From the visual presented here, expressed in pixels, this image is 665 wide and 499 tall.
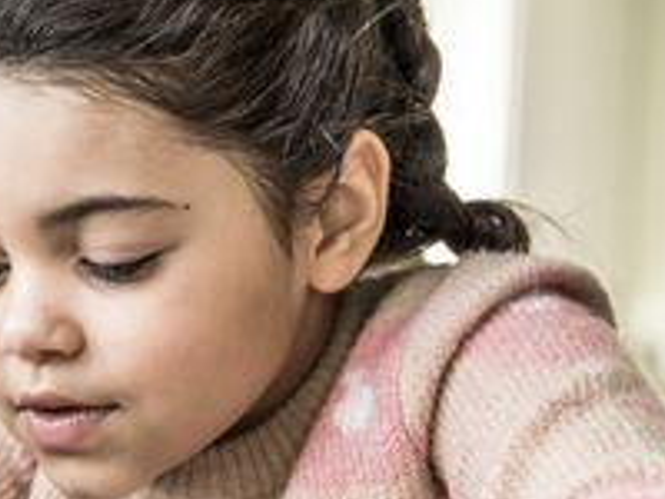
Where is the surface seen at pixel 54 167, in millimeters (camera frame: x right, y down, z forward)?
(-114, -34, 795)

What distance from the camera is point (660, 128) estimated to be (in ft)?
20.9

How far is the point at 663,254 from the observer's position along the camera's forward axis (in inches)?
252

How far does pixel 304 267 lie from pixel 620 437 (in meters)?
0.19

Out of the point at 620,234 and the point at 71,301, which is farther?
the point at 620,234

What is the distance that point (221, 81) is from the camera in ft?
2.80

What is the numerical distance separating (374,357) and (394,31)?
0.18 m

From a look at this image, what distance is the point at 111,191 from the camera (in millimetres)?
793

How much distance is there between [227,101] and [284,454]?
169mm

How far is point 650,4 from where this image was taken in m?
6.41

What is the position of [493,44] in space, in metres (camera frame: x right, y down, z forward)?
(0.44, -0.56, 5.43)

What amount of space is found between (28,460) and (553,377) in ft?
1.00

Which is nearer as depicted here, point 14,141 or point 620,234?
point 14,141

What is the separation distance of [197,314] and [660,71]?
18.7ft

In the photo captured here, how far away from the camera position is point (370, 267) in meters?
0.97

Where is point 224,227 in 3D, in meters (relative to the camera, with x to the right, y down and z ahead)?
(-0.05, -0.01, 0.83)

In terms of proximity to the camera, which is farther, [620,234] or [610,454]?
[620,234]

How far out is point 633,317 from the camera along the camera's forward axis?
6.48m

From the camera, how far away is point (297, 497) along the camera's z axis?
0.88 m

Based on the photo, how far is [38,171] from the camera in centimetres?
80
